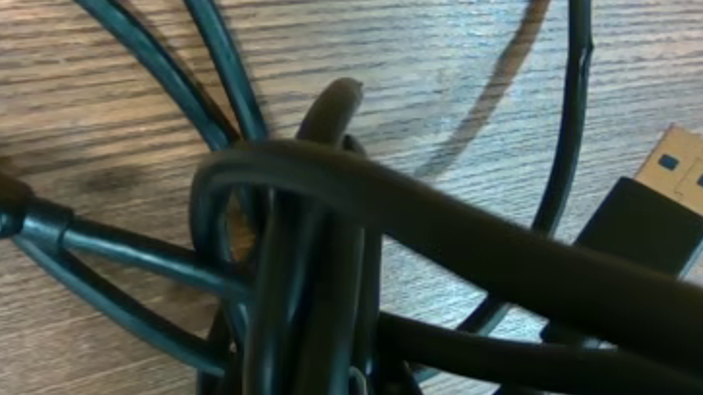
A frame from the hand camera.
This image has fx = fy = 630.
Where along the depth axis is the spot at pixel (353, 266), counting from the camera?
Estimated at 7.6 cm.
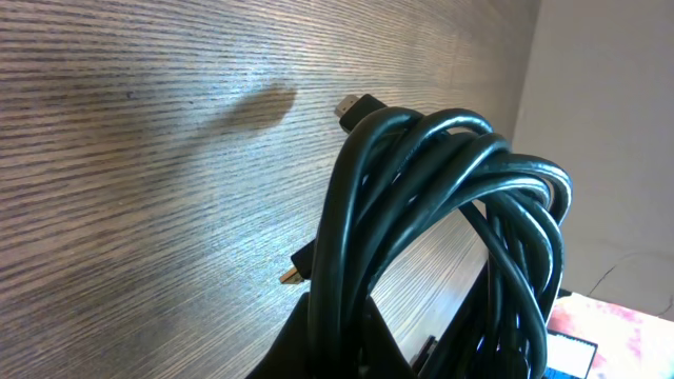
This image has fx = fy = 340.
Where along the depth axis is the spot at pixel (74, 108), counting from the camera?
Estimated at 9.8 cm.
